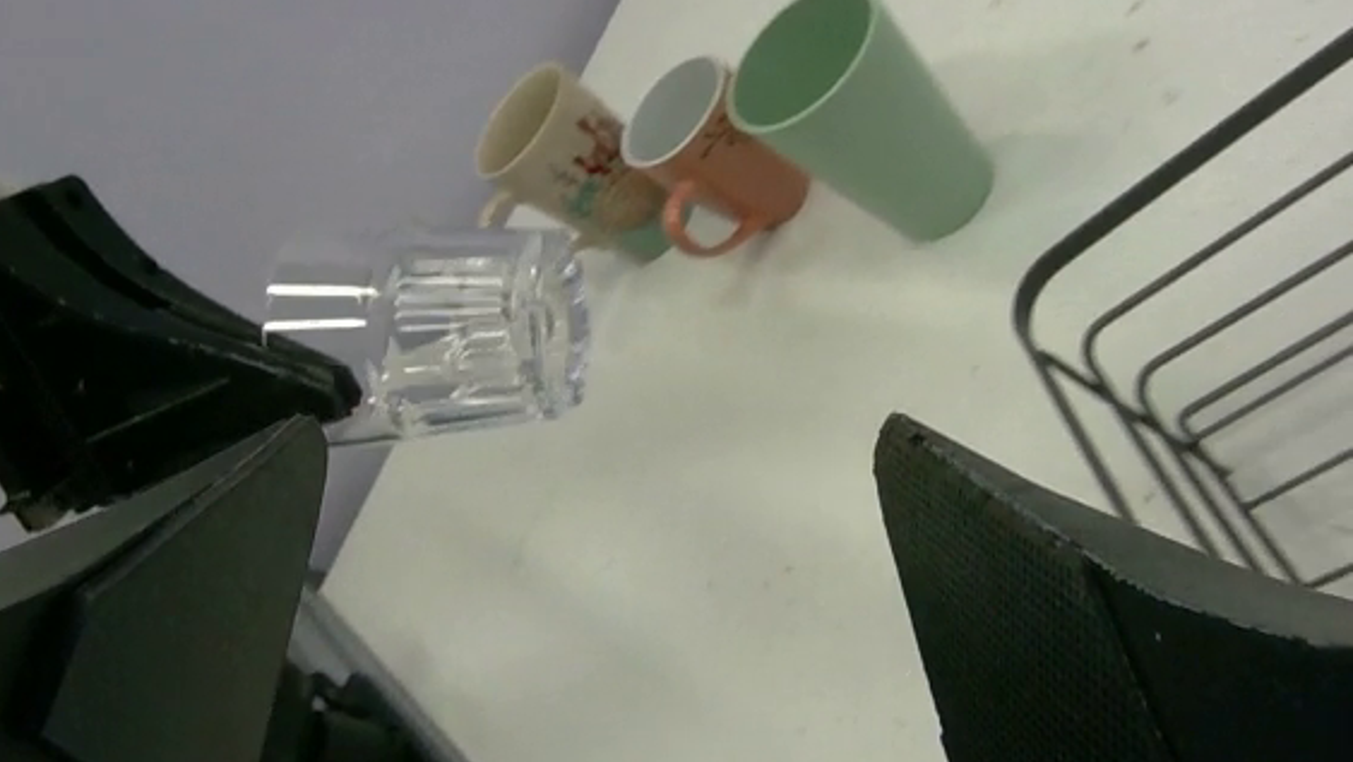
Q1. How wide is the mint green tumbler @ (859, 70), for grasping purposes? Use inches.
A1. 2.9

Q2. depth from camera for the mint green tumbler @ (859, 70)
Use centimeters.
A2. 41.2

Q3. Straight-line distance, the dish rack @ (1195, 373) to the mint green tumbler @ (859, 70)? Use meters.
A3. 0.182

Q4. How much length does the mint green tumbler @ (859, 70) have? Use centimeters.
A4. 14.1

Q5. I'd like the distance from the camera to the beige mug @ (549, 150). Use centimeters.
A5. 60.9

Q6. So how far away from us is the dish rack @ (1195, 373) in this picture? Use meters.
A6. 0.368

